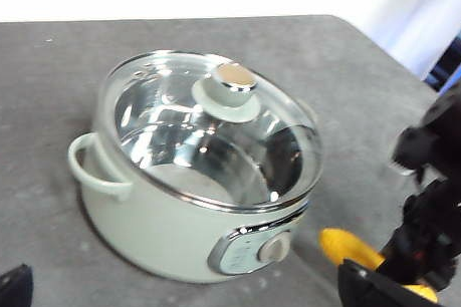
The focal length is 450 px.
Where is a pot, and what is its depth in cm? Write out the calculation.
Pixel: (150, 225)
Opposite edges: (94, 115), (297, 223)
Size in the image = √((297 - 94)² + (223 - 115)²) = 230 px
Actual size ≈ 21.7 cm
Depth = focal length · actual size / size in the image = 450 · 21.7 / 230 = 42.5 cm
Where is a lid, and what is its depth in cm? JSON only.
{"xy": [210, 135], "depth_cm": 55.9}
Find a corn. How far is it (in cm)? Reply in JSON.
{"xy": [347, 246], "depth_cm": 49.7}
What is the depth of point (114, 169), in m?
0.408
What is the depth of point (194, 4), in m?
0.904
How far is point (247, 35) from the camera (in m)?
0.918
